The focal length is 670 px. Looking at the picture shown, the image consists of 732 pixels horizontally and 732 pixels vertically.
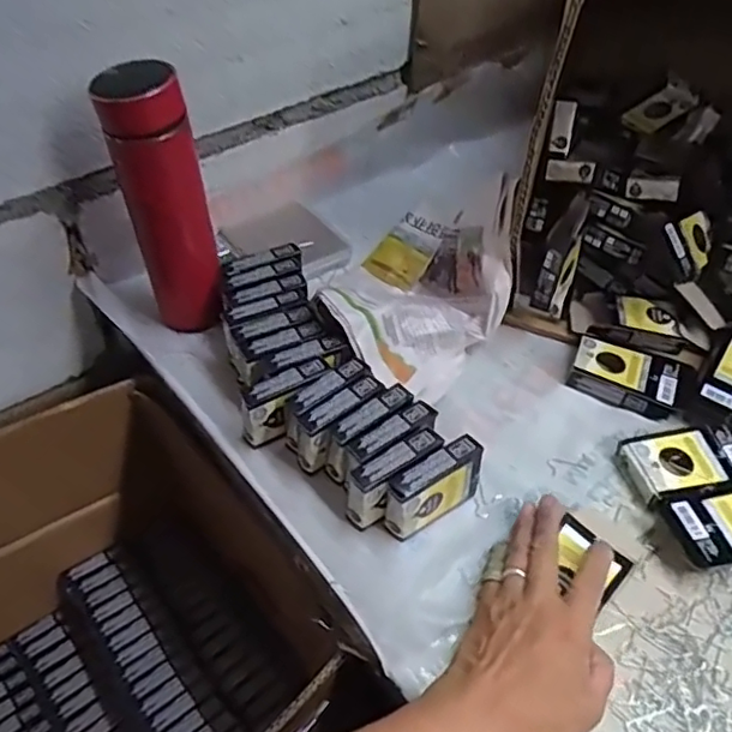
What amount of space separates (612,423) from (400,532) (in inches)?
8.64

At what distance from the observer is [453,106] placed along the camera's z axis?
0.838 meters

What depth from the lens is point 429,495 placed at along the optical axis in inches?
18.33

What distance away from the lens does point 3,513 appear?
62.3cm

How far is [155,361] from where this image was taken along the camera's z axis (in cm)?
62.8

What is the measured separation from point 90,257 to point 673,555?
58.5 cm

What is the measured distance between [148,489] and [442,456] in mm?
380

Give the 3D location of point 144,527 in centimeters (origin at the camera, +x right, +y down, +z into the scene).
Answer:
(-24.2, 17.6, 73.1)

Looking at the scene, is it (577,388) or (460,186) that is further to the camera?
(460,186)

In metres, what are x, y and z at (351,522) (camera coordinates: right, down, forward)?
(-0.011, 0.115, 0.493)

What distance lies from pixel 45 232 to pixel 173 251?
0.116m

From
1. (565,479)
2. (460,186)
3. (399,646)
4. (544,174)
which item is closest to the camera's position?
(399,646)

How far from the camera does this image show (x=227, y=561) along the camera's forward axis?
2.221 feet

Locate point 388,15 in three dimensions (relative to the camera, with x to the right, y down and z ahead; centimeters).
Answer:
(2.4, -38.1, 72.6)

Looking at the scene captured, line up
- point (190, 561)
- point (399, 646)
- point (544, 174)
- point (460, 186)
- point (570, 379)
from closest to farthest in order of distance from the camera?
point (399, 646)
point (570, 379)
point (544, 174)
point (190, 561)
point (460, 186)

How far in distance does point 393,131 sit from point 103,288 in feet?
1.254

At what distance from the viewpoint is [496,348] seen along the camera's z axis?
24.52 inches

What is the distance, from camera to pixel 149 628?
0.692 m

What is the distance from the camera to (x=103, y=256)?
676 mm

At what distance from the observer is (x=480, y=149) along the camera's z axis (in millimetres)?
904

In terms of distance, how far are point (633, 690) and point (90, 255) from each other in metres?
0.595

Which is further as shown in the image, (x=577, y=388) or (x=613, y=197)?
(x=613, y=197)

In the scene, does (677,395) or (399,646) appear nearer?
(399,646)
